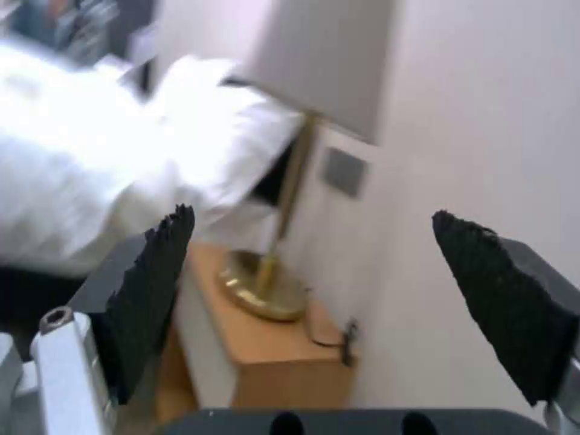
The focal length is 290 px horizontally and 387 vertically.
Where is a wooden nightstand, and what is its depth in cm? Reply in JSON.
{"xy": [246, 361], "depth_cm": 51.8}
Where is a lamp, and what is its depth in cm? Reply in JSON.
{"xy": [319, 58], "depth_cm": 53.8}
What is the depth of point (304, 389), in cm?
62.3
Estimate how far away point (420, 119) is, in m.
0.75
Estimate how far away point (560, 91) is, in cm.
53.3
